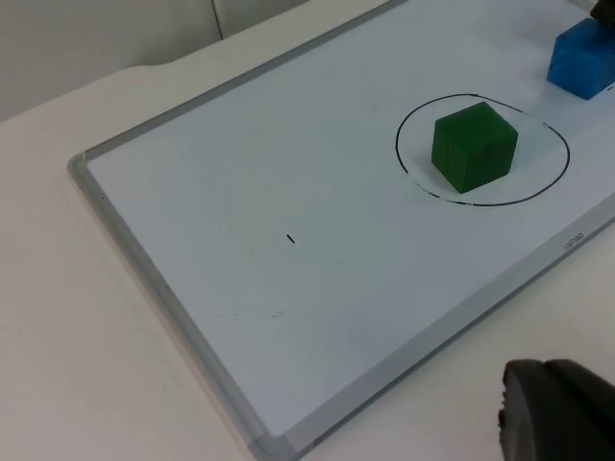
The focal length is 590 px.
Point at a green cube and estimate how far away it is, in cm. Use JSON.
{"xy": [473, 147], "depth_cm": 48.2}
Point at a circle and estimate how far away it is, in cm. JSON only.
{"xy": [415, 178], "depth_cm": 53.6}
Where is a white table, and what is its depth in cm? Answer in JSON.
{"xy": [57, 317], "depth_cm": 48.3}
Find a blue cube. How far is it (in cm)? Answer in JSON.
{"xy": [582, 61], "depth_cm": 55.6}
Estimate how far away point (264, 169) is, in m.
0.57
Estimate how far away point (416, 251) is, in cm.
48.2
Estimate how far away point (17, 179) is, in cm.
60.1
